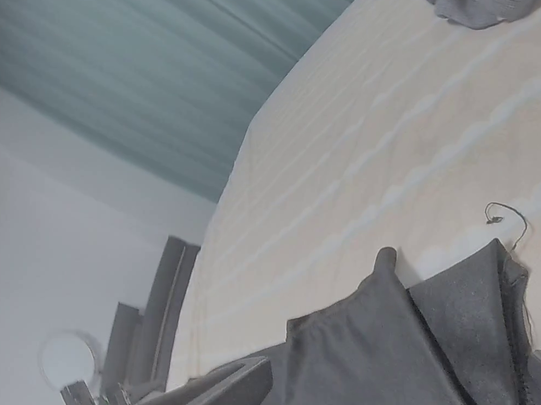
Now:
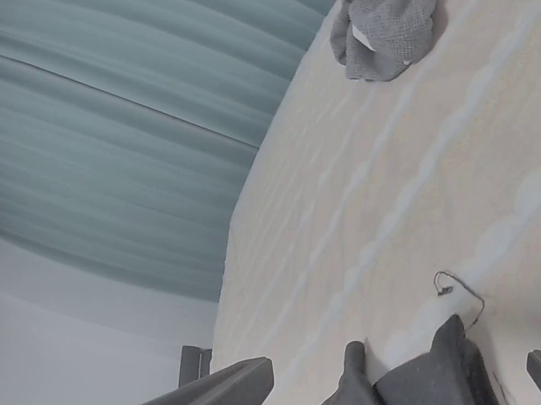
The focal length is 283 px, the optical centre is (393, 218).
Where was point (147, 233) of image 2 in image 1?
[164, 117]
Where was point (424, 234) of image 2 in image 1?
[484, 169]
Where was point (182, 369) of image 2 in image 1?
[163, 258]
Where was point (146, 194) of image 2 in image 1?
[172, 78]
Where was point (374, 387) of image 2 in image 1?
[407, 290]
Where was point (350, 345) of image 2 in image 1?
[384, 249]
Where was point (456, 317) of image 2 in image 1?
[497, 242]
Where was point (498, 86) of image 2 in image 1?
out of view
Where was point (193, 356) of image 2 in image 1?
[177, 248]
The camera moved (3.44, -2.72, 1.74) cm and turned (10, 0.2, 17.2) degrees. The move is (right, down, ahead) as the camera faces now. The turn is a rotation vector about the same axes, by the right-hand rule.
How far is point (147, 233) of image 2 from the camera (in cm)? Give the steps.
In image 1: (164, 117)
Lens distortion: too large to triangulate
Estimated depth ~ 155.0 cm
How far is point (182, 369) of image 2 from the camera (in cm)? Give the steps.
In image 1: (163, 258)
Lens distortion: too large to triangulate
Estimated depth ~ 165.0 cm
